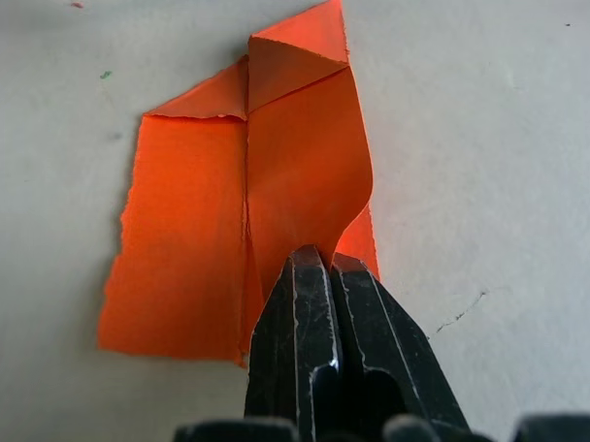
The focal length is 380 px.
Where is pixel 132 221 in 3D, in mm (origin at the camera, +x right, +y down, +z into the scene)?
(-47, 0, 110)

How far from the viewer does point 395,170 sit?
129 mm

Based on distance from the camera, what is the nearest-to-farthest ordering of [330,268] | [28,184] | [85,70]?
[330,268]
[28,184]
[85,70]

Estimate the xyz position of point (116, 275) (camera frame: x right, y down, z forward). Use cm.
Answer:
(-4.8, 1.5, 10.2)

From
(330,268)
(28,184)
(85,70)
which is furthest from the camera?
(85,70)

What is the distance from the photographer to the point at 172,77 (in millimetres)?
137

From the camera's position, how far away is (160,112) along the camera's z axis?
129 mm

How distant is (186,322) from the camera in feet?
0.321

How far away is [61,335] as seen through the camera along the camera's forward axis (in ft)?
0.309

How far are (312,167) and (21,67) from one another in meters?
0.110

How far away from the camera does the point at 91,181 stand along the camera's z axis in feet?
0.376

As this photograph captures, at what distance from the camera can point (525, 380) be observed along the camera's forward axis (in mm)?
103

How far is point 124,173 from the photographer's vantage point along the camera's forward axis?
117 millimetres

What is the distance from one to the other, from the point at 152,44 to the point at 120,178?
0.201ft

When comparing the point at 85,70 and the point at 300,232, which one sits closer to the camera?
the point at 300,232

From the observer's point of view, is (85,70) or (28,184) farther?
(85,70)

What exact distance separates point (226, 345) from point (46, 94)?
0.345 feet

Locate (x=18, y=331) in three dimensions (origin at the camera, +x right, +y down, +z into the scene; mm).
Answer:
(-69, 28, 94)

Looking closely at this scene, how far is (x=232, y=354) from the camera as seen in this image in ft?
0.314

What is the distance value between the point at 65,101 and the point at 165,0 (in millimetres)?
63

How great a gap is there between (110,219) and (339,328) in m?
0.077

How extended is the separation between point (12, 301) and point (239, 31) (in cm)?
12.3
